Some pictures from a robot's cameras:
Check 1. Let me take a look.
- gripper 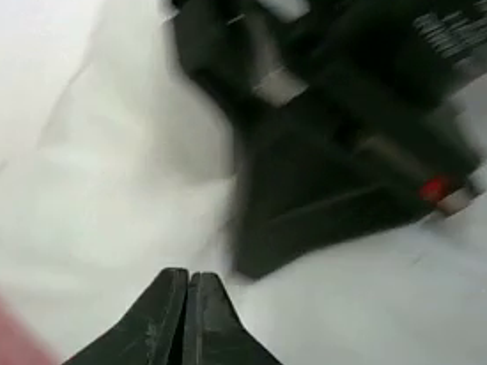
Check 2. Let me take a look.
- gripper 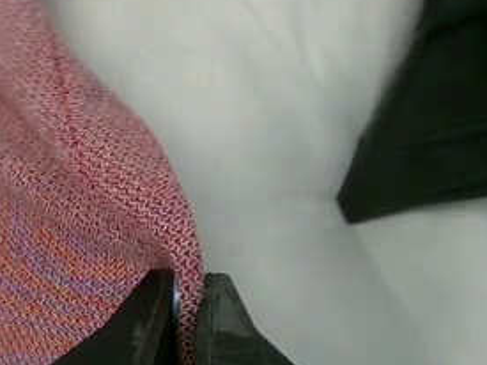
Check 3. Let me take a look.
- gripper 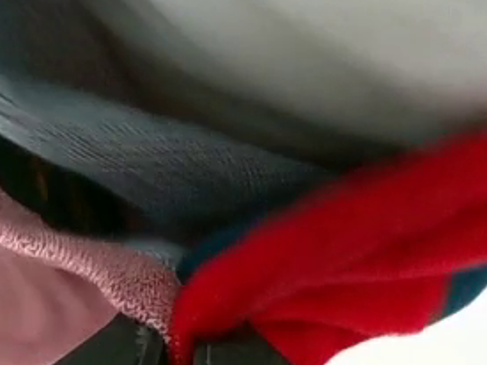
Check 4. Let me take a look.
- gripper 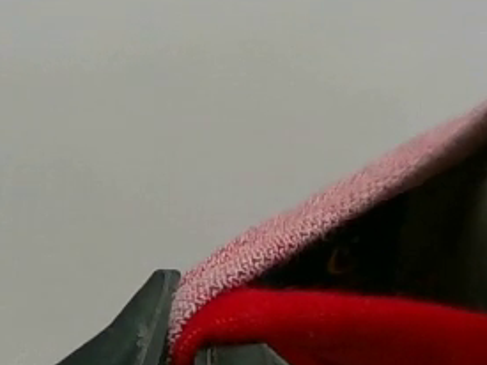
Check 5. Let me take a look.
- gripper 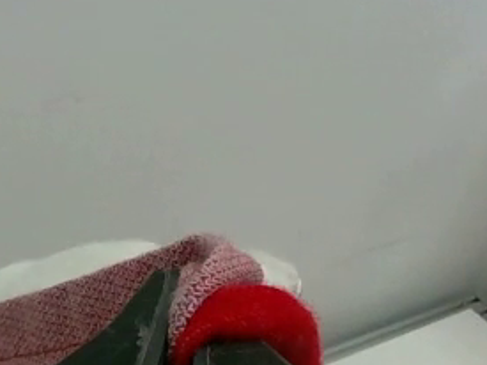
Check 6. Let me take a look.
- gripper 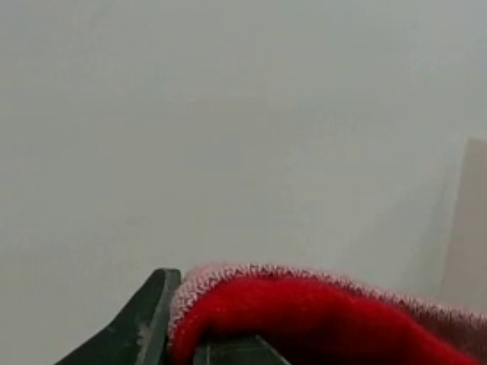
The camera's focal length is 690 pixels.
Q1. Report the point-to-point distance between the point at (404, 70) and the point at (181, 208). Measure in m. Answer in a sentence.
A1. The distance is about 0.352 m.

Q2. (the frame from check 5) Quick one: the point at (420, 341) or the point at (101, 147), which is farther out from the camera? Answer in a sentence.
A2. The point at (420, 341) is further.

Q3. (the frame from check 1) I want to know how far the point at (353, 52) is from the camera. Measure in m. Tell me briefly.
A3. 0.171 m.

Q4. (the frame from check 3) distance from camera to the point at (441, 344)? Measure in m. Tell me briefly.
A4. 0.471 m.

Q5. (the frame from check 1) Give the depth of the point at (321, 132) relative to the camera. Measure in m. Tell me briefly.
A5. Around 0.190 m.

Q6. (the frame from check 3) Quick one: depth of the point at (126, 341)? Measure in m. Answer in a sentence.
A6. The depth is 0.100 m.

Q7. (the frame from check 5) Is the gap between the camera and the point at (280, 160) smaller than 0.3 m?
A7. nope

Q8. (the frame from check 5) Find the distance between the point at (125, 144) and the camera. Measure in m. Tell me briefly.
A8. Approximately 0.680 m.

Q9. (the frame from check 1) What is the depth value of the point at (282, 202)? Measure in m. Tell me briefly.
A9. 0.221 m.

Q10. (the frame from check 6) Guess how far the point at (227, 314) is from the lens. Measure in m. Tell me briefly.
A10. About 0.111 m.

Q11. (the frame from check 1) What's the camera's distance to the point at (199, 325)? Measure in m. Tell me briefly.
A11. Maybe 0.108 m.

